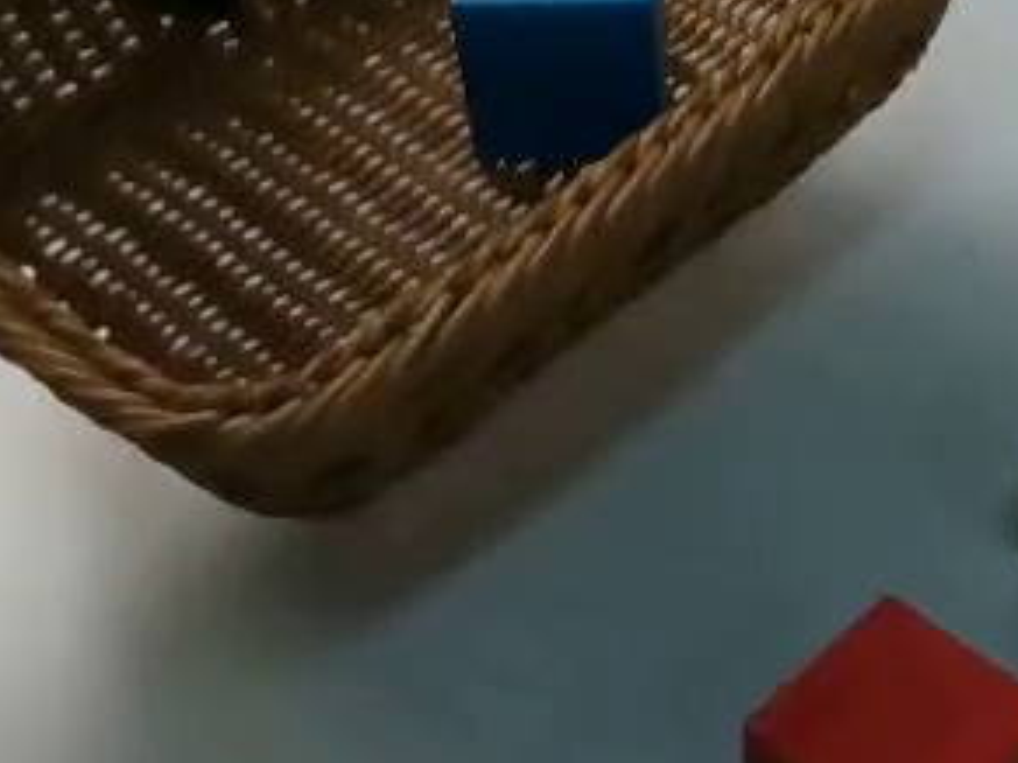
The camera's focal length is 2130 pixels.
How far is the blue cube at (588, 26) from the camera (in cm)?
52.0
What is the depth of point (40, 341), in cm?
44.4
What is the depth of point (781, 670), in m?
0.525
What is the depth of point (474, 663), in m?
0.529
